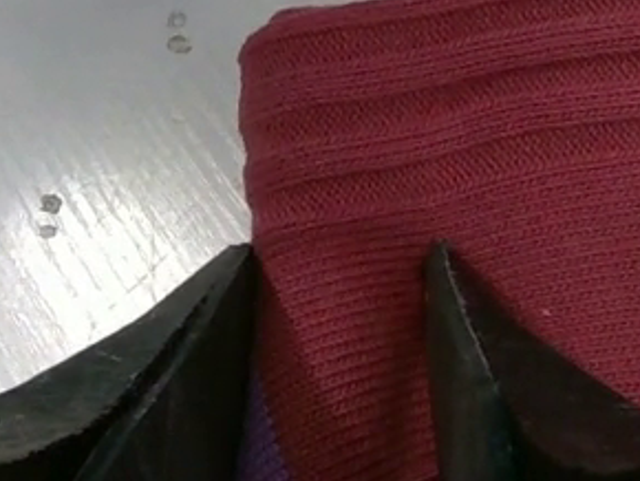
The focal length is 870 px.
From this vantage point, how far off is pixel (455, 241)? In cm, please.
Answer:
13.7 cm
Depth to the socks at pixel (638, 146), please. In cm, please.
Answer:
13.4 cm
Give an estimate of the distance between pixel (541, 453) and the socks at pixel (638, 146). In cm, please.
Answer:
8.3 cm
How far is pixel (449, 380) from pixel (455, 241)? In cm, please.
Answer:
3.3 cm
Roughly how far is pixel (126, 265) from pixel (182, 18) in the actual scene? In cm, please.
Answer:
4.9 cm
